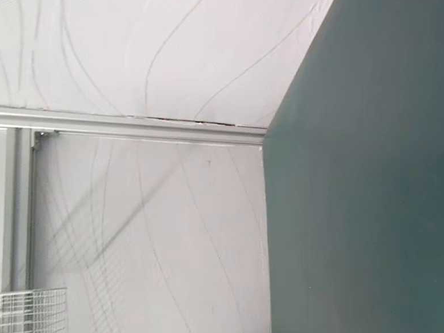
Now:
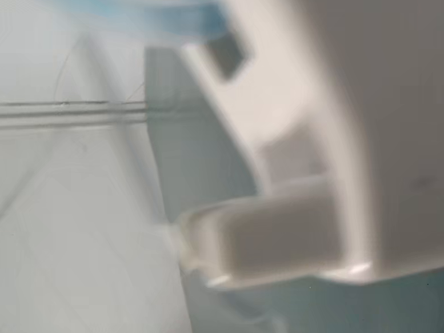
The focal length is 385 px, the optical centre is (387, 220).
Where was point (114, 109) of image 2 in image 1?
[237, 131]
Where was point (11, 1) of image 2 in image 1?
[197, 50]
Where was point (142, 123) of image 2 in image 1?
[258, 146]
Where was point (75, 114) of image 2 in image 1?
[207, 132]
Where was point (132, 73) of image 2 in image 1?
[267, 105]
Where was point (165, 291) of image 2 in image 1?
[253, 301]
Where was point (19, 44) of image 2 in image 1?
[188, 79]
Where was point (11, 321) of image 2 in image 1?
[129, 306]
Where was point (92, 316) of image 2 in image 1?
[191, 313]
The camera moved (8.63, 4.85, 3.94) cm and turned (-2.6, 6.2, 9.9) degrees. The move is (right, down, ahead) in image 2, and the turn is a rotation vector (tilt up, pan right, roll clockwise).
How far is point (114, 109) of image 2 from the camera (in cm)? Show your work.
Same point in image 1: (237, 131)
Lens distortion: small, but non-square pixels can throw off triangulation
Depth ~ 71.7 cm
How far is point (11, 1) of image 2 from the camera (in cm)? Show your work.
Same point in image 1: (197, 50)
Lens distortion: small, but non-square pixels can throw off triangulation
Depth ~ 44.5 cm
